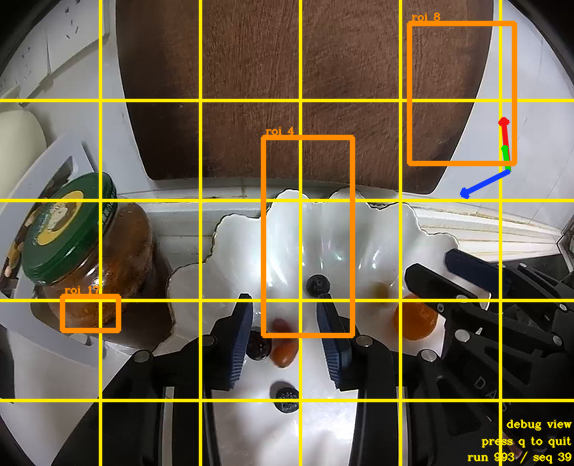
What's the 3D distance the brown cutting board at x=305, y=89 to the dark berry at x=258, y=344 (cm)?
18.3 cm
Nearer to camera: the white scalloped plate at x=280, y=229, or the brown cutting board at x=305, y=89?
The brown cutting board
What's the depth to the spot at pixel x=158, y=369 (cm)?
6.4 cm
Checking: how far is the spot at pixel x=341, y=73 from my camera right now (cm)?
10.4 cm
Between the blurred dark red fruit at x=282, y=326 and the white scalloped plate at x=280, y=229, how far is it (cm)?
8.7 cm
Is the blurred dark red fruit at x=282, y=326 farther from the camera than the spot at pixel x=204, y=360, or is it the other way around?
The blurred dark red fruit at x=282, y=326
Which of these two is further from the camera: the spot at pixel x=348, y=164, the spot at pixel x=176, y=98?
The spot at pixel x=348, y=164
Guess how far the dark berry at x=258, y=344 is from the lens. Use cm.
15.6 cm
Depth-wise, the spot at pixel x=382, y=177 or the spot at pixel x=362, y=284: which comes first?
The spot at pixel x=382, y=177
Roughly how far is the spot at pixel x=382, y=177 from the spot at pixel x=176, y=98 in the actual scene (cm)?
17.1 cm
